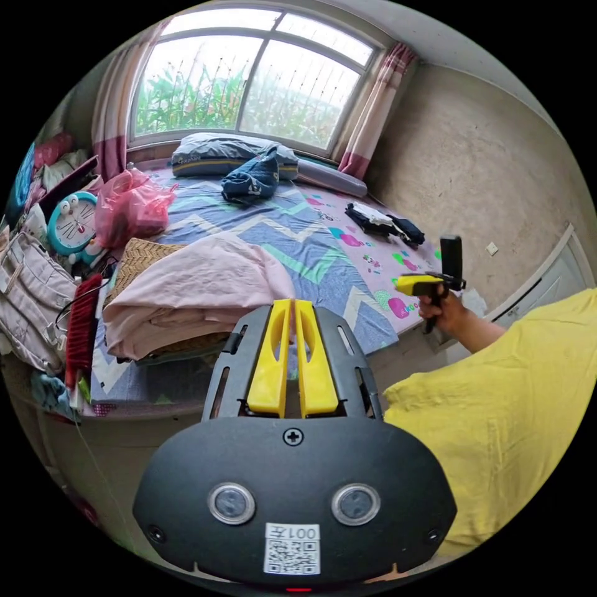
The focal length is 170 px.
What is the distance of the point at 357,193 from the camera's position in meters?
1.507

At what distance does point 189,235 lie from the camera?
52.1cm

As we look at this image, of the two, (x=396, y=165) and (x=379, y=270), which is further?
(x=396, y=165)

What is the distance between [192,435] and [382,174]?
2.379m

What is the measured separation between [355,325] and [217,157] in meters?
1.221

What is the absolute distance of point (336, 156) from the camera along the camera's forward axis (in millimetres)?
1529

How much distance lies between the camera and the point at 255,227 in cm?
65.7

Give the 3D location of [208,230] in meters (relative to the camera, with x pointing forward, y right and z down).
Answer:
(0.561, -0.343, -0.270)

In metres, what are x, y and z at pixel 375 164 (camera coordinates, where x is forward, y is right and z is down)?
(1.594, 0.886, -1.664)

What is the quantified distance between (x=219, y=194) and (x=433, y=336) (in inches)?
81.32

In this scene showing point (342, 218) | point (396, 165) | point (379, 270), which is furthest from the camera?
point (396, 165)

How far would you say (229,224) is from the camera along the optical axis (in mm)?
618

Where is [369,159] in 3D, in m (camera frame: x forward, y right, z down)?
(1.411, 0.723, -1.537)

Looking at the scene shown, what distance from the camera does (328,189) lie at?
1407 millimetres

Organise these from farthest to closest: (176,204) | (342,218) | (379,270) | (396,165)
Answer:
(396,165) → (342,218) → (379,270) → (176,204)

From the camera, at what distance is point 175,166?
27.69 inches

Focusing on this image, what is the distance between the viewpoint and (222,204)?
0.686 m

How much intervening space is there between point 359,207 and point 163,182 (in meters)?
1.296

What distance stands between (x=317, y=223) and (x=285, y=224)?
0.184 metres

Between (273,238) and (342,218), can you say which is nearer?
(273,238)

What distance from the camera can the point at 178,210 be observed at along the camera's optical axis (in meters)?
0.589

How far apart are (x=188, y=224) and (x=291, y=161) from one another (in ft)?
2.932
